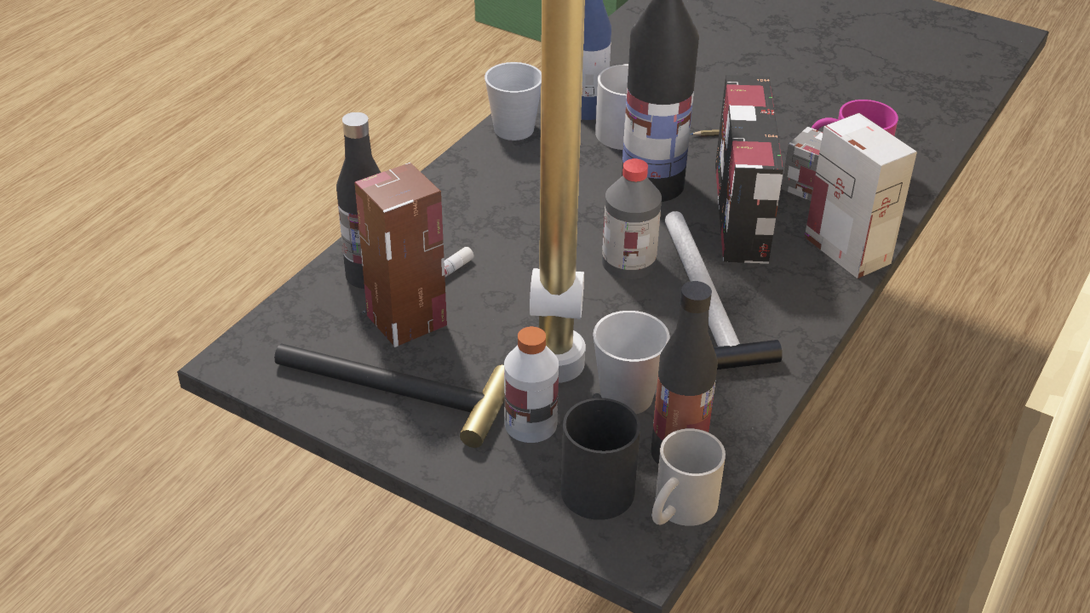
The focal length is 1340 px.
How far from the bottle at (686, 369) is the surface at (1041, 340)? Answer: Approximately 1.54 metres.
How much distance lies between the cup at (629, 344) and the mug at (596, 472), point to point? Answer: Roughly 0.22 metres in a straight line.
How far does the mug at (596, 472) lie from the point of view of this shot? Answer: It's roughly 1.35 metres from the lens.
